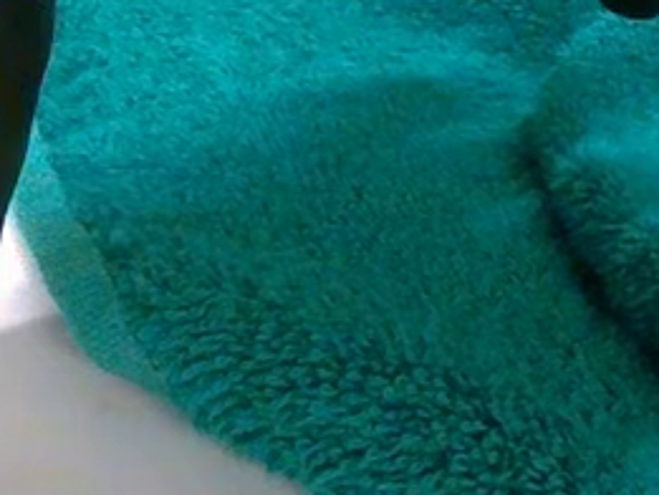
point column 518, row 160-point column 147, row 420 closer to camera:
point column 147, row 420
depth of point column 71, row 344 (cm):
14.2
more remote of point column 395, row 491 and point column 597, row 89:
point column 597, row 89
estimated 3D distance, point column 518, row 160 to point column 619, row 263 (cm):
3.4
